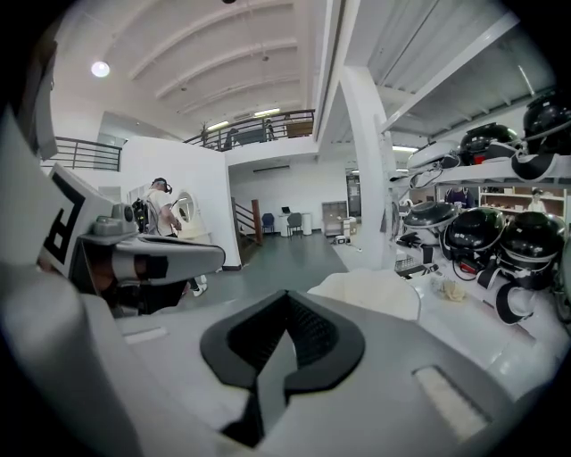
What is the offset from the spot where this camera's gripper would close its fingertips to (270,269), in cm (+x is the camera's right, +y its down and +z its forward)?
(-29.2, 68.2, 209.6)

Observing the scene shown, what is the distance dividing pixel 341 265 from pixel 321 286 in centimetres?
114.1

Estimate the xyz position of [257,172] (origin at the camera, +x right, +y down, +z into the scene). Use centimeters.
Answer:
(-103.5, -177.4, 424.4)

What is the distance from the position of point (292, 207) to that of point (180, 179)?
3.244 meters

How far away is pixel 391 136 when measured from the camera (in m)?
0.789

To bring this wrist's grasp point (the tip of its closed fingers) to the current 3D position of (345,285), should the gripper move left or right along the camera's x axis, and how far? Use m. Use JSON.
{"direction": "right", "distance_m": 0.477}

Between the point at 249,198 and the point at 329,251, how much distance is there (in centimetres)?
319.5

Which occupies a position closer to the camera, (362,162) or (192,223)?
(362,162)

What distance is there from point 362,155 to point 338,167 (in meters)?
3.714

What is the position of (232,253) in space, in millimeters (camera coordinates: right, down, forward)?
(-953, 479, 2160)

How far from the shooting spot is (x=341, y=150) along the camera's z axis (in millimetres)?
3365

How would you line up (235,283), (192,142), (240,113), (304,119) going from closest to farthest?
(235,283), (304,119), (192,142), (240,113)

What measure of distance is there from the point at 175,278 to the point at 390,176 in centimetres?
100.0

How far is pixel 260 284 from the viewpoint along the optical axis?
1.768 m

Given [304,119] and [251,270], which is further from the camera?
[304,119]

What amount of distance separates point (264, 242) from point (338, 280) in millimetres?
3044

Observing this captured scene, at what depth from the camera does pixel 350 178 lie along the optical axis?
4691 millimetres

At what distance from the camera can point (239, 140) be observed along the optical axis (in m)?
3.374

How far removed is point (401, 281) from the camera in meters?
0.648

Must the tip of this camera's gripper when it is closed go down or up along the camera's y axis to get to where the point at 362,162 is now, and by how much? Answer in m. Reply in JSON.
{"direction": "up", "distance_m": 0.572}

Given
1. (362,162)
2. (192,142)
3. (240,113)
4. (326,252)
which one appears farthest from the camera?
(240,113)

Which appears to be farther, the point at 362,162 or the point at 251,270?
the point at 251,270

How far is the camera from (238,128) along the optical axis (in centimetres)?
326.7

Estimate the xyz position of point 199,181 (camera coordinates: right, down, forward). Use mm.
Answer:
(-1539, -765, 2013)

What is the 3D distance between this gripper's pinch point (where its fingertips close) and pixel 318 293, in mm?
1084

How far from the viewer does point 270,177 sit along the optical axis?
171.10 inches

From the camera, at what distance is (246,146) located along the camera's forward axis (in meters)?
3.124
